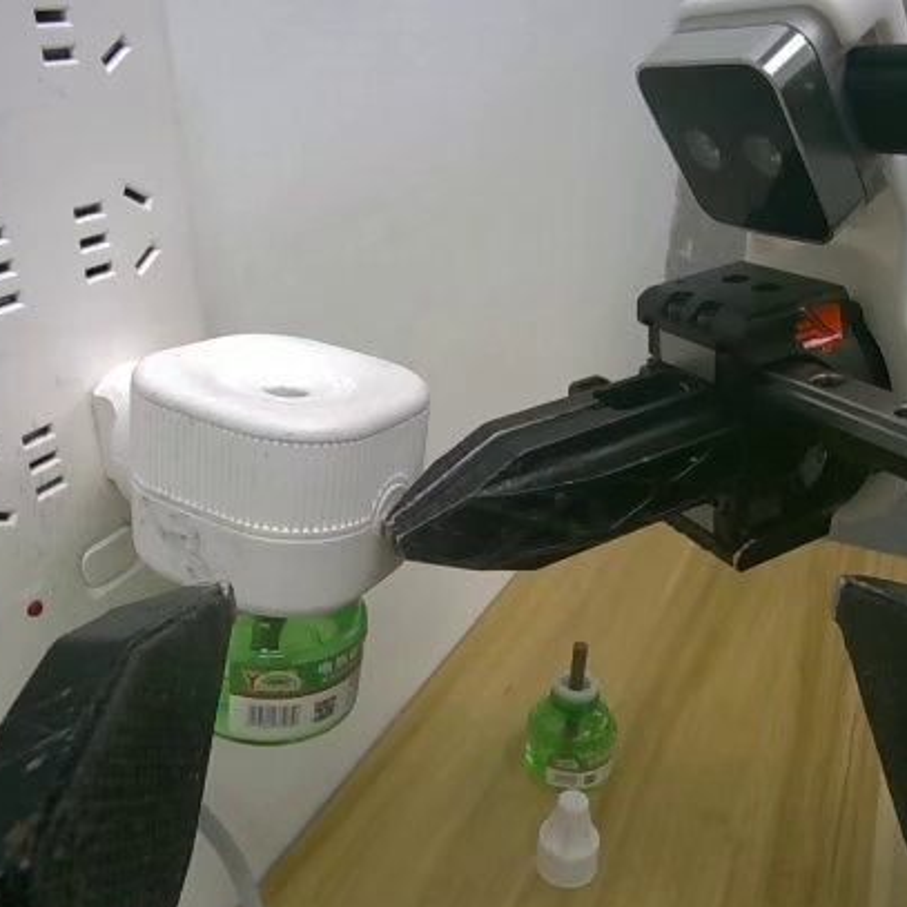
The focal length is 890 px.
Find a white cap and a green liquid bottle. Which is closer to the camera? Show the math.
White cap: pixel (569, 836), depth ≈ 36.9 cm
Green liquid bottle: pixel (288, 669), depth ≈ 18.0 cm
Compare the depths: 18.0 < 36.9
Closer: green liquid bottle
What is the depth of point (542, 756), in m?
0.418
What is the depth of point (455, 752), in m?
0.443
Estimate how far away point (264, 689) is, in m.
0.181
